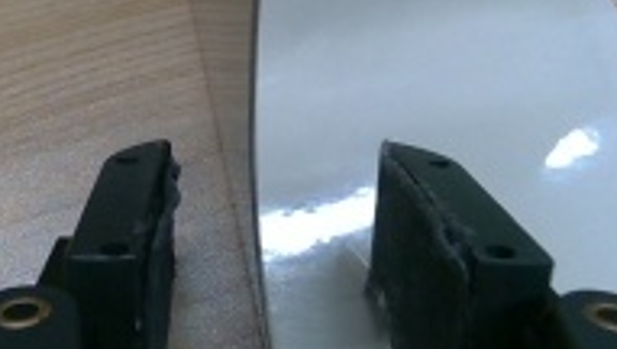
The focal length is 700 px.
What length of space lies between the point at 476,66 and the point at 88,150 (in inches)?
2.98

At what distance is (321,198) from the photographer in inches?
4.75

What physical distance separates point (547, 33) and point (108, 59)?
0.09 meters

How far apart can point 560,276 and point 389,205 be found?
0.04m

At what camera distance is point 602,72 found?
5.71 inches

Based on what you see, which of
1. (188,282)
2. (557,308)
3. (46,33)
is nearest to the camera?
(557,308)

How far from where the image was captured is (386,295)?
0.10m

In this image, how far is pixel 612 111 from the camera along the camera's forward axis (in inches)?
5.52

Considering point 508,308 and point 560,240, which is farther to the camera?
point 560,240

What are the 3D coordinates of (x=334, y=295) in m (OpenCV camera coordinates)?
(0.004, 0.019, 0.112)

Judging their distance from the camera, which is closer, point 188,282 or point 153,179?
point 153,179

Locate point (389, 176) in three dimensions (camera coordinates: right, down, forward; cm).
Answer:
(1.0, 0.0, 9.2)

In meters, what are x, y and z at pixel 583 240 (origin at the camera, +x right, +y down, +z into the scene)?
(0.045, 0.011, 0.125)

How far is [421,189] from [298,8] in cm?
6.9

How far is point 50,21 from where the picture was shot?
0.430ft

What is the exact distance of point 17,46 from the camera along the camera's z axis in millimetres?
127

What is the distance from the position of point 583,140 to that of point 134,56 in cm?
8.4

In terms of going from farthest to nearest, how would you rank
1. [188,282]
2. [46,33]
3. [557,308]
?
[46,33]
[188,282]
[557,308]

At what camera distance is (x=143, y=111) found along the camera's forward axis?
124 mm

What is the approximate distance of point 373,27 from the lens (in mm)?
142

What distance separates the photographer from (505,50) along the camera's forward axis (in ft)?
0.47

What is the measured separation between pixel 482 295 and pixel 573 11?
10.0cm

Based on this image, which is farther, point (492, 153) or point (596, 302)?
point (492, 153)
